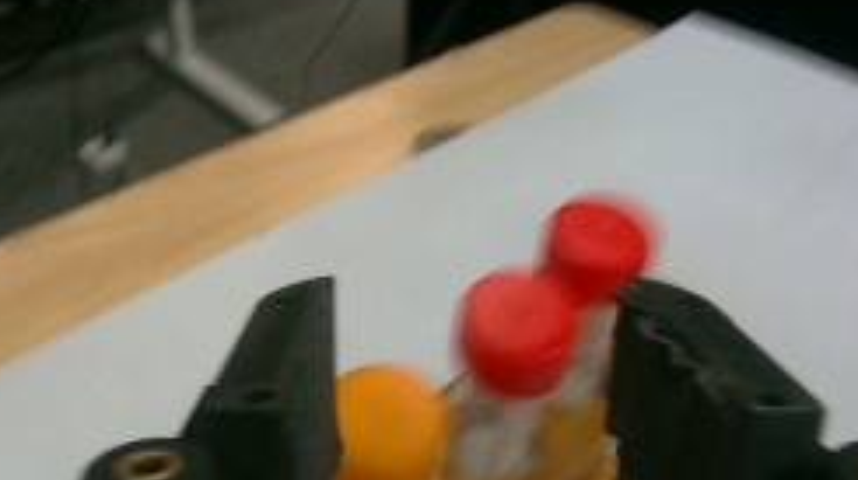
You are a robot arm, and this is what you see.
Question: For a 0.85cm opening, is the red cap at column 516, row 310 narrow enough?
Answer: Nope

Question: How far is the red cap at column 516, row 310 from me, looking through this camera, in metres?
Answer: 0.126m

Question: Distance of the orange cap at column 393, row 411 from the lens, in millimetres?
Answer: 116mm

